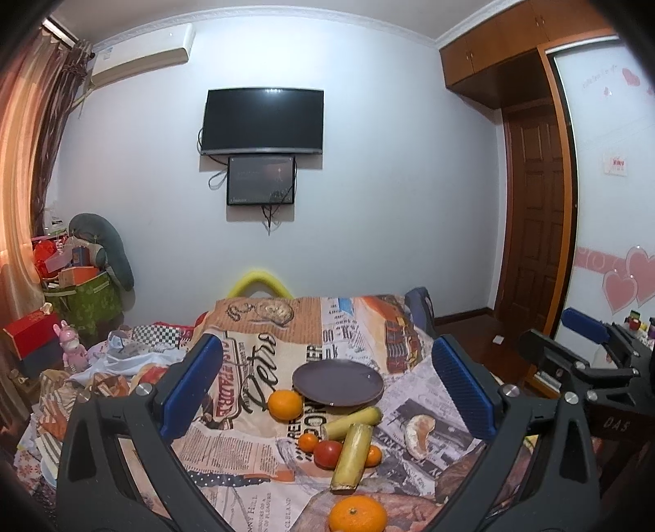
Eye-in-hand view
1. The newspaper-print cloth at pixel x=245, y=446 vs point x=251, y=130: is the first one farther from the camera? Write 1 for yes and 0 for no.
0
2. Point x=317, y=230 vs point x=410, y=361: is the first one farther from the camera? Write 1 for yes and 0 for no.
1
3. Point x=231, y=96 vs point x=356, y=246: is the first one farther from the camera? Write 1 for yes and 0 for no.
0
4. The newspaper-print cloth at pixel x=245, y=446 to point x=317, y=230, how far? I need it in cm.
Just about 135 cm.
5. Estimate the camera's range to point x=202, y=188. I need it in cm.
It's roughly 133 cm from the lens.
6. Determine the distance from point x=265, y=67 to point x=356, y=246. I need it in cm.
Roughly 137 cm.
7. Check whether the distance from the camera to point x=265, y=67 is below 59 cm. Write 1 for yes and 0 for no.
0
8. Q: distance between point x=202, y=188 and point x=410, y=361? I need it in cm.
That's roughly 140 cm.
